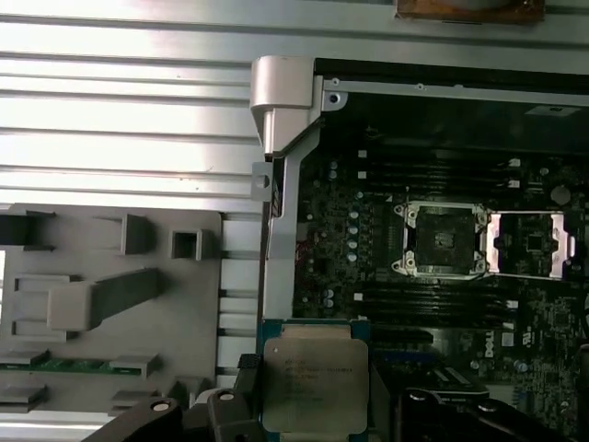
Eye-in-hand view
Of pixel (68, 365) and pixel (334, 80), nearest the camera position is pixel (334, 80).
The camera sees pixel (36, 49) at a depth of 38 cm.
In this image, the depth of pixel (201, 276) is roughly 37 cm.
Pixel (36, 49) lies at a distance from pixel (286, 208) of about 36 cm.
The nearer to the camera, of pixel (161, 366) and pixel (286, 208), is pixel (286, 208).
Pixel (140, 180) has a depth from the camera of 38 cm.
